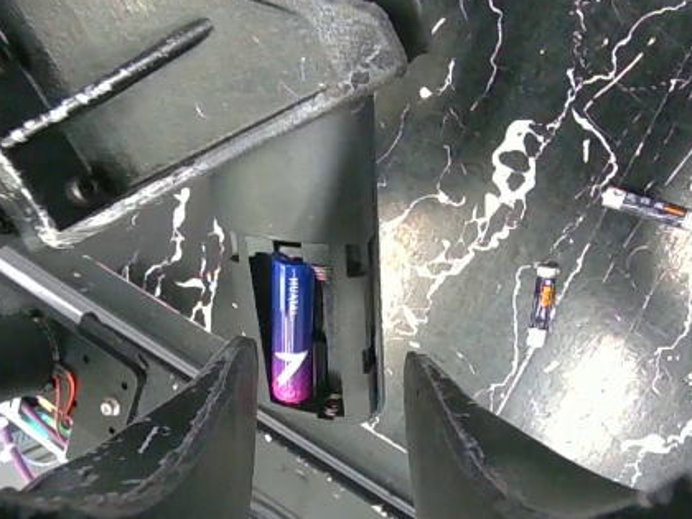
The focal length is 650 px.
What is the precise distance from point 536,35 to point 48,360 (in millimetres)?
398

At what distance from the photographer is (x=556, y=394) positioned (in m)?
0.345

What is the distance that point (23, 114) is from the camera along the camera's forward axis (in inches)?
5.23

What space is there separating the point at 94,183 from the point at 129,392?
1.169ft

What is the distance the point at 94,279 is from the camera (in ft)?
1.583

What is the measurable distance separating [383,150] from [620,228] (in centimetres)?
13.4

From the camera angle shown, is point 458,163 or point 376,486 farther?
point 376,486

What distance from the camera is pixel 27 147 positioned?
0.132 metres

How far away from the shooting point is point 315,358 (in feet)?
0.542

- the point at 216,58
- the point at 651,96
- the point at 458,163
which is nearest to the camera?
the point at 216,58

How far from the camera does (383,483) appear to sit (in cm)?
40.2

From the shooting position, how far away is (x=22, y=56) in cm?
13.4

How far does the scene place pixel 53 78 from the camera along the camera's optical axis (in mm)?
134

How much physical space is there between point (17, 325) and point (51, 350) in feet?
0.101

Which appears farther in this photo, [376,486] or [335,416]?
[376,486]

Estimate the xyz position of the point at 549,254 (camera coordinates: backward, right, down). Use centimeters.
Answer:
(-33.9, 10.7, -0.2)

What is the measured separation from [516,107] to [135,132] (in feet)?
0.816

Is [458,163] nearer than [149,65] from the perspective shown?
No

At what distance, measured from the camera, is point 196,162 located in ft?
0.415

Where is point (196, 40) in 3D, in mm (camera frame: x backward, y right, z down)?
(-121, -28, -40)

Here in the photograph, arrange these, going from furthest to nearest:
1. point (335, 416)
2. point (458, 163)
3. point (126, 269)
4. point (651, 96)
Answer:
1. point (126, 269)
2. point (458, 163)
3. point (651, 96)
4. point (335, 416)

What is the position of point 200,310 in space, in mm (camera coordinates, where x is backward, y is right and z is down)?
(-439, -100, 35)

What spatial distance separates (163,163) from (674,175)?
0.263m
